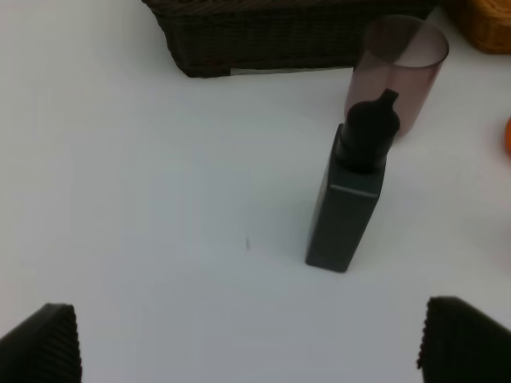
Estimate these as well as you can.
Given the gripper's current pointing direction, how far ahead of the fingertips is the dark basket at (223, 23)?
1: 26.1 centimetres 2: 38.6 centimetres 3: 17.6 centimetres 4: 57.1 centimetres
2
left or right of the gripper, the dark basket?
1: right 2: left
2
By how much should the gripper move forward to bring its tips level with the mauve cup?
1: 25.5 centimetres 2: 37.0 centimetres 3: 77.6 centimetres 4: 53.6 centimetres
2
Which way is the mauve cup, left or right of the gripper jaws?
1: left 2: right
2
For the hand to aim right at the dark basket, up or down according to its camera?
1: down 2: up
2
